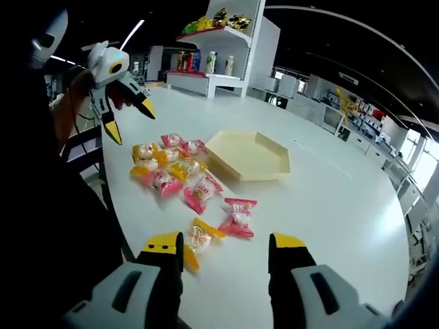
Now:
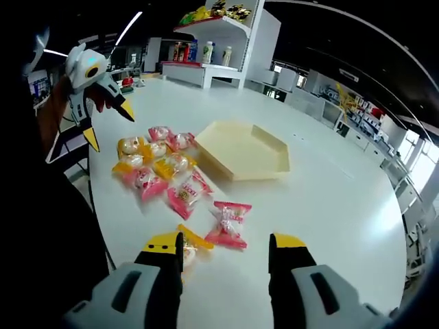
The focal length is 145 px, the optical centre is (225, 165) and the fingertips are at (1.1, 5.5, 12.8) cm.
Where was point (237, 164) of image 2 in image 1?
[243, 167]
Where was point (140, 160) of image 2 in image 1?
[156, 164]
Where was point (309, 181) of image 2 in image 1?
[308, 182]
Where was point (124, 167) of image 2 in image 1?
[141, 170]
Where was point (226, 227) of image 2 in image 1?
[235, 219]
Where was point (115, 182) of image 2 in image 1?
[133, 183]
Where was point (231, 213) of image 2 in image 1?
[240, 207]
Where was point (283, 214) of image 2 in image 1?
[285, 210]
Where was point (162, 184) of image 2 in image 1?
[178, 184]
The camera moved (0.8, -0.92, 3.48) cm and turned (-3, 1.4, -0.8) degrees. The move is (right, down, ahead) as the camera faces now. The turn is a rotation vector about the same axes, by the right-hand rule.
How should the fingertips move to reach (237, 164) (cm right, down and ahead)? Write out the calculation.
In image 1: (243, 167)
Lens distortion: small
Corrected for the turn = (243, 167) rotated by (3, -1.4, 0.8) degrees = (239, 160)
Disparity in y = 160 − 164 = -4 px, too small to triangulate
Depth by eye ≈ 28.1 cm
Right of the camera = (x − centre x) × depth / focal length = (237 − 225) × 28.1 / 145 = 2.3 cm
Down from the camera = (y − centre y) × depth / focal length = (164 − 165) × 28.1 / 145 = -0.2 cm
Offset = (right, down, depth) − fingertips = (2.3, -0.2, 28.1) − (1.1, 5.5, 12.8) = (1.2, -5.7, 15.3) cm
If I closed now, would that point be between the fingertips? no
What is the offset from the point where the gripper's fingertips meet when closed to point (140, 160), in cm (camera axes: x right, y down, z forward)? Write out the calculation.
In image 1: (156, 164)
Lens distortion: too large to triangulate
Depth by eye ≈ 22.4 cm
Right of the camera ≈ -15.1 cm
Down from the camera ≈ -0.8 cm
Offset = (right, down, depth) − fingertips = (-15.1, -0.8, 22.4) − (1.1, 5.5, 12.8) = (-16.2, -6.3, 9.6) cm
If I closed now, would that point be between the fingertips? no
